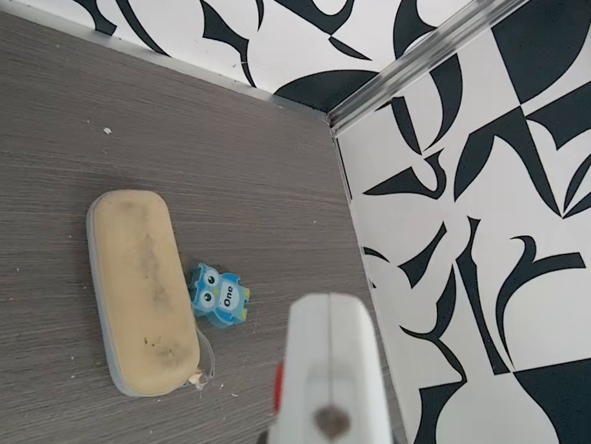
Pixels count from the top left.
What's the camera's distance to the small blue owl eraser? around 47.2 cm
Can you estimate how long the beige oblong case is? around 17.8 cm
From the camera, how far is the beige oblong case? around 39.6 cm
